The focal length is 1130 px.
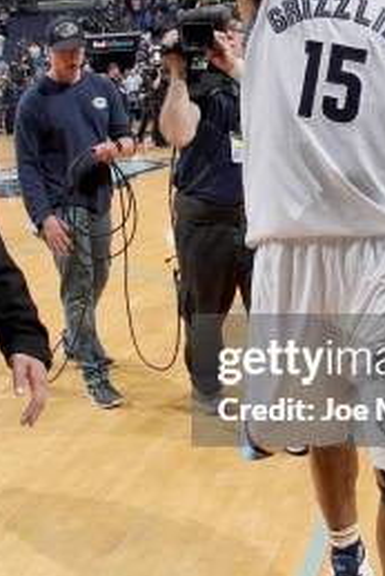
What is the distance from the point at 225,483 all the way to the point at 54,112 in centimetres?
231

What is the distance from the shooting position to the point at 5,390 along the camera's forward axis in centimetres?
669

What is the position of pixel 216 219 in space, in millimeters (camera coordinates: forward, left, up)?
(5554, -120, 340)

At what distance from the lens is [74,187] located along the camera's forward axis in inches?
240

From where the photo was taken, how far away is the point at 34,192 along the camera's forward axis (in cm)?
597

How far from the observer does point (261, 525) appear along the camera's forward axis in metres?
4.39

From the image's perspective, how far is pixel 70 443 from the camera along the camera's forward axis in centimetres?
558

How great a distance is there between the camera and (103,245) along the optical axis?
6.37 m

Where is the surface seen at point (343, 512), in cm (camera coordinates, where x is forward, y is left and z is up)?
(349, -46, -68)

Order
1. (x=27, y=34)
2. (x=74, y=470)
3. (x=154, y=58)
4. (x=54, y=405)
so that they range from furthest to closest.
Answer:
1. (x=27, y=34)
2. (x=154, y=58)
3. (x=54, y=405)
4. (x=74, y=470)

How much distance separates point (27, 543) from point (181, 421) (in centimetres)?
155

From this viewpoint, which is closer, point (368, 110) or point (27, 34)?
point (368, 110)

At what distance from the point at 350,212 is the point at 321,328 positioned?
1.03ft

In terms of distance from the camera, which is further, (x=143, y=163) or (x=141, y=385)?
(x=143, y=163)

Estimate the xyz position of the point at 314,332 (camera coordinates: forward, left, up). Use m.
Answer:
(2.90, -0.31, -0.11)

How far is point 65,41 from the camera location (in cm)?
597

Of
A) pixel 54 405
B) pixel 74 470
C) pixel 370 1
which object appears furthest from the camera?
pixel 54 405

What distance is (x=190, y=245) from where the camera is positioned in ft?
18.5

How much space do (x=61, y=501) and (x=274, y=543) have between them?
1.03 m

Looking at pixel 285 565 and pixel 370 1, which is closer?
pixel 370 1

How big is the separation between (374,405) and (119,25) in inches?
1196

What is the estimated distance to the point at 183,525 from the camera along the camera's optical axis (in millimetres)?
4469

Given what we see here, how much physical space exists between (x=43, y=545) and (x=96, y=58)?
19.9 feet
